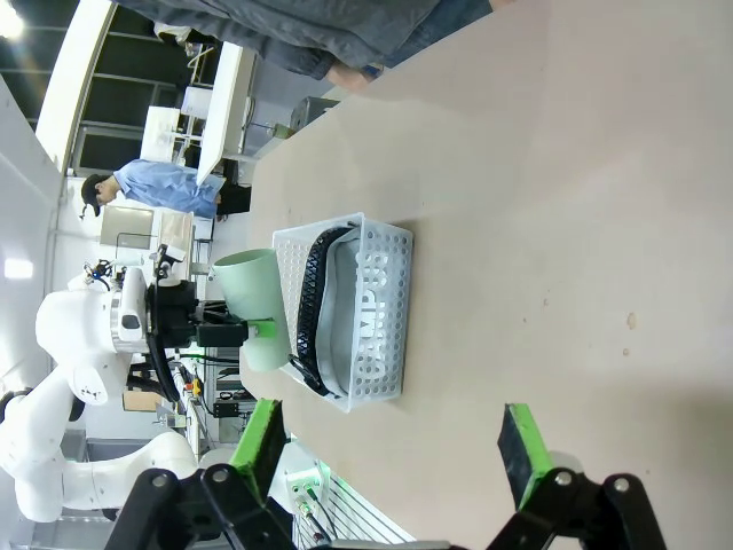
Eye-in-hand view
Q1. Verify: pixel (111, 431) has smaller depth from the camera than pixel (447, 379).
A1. No

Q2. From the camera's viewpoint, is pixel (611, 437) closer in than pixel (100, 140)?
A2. Yes

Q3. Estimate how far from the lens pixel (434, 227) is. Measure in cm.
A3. Approx. 44.0 centimeters

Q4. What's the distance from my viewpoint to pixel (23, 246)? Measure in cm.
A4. Approx. 310.9 centimeters

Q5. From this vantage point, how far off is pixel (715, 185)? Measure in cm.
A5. Approx. 19.6 centimeters

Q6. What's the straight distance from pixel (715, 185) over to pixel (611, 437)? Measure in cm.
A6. Approx. 19.0 centimeters

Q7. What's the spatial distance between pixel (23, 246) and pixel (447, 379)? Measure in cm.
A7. Approx. 444.8 centimeters

